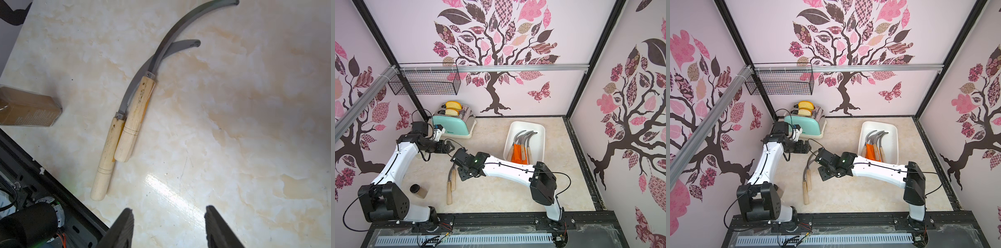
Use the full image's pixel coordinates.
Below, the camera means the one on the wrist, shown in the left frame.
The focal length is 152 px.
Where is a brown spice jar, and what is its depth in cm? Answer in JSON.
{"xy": [21, 108], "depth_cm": 21.1}
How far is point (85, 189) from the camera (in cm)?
26.7
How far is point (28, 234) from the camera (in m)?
0.20
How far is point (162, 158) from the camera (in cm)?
23.9
